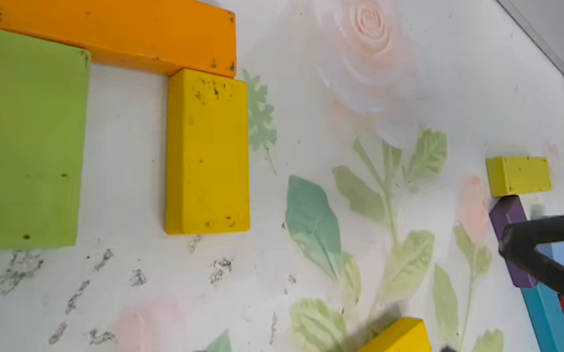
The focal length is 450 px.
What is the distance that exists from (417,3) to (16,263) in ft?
0.921

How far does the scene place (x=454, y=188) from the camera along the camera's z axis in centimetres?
31.2

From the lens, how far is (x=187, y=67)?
0.178 meters

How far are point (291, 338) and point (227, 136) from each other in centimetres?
9.1

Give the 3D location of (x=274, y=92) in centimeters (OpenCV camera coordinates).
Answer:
(-0.3, -4.0, 22.1)

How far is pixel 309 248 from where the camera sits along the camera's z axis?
22.4 cm

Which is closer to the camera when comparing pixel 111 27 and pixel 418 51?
pixel 111 27

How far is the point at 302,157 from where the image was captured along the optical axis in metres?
0.227

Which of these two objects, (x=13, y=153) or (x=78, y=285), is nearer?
(x=13, y=153)

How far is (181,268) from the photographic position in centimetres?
18.3

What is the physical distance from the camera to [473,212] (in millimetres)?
322

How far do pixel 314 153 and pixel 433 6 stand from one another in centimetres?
17.6

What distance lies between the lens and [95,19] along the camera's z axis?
15.8 cm

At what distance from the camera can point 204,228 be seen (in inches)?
6.88

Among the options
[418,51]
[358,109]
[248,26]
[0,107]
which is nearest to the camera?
[0,107]

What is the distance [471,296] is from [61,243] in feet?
0.853

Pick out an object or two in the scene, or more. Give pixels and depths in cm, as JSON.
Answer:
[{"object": "green block", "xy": [19, 140], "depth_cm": 14.2}, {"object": "yellow block", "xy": [206, 151], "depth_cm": 17.8}, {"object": "orange block", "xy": [109, 15], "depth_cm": 16.1}]

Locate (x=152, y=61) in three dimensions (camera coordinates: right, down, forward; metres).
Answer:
(-0.047, -0.041, 0.171)
